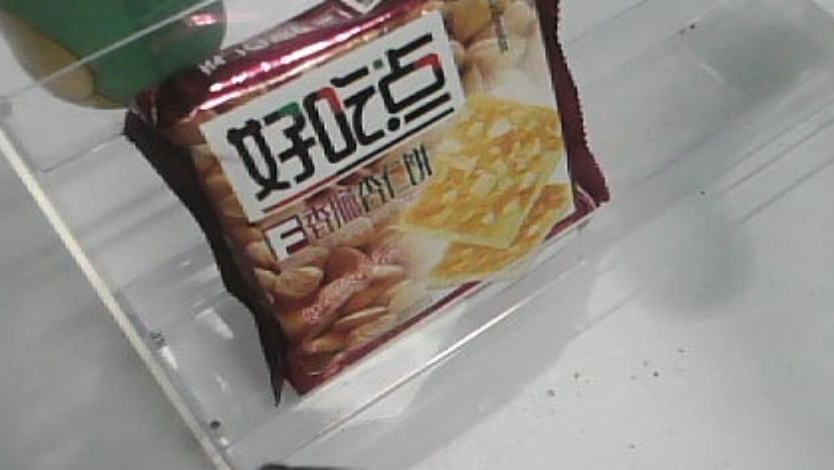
<question>How wide does the maroon cracker packet measure?
A) 0.238 metres B) 0.075 metres C) 0.134 metres</question>
<answer>C</answer>
<question>Find the depth of the maroon cracker packet.
A) 0.157 metres B) 0.308 metres</question>
<answer>B</answer>
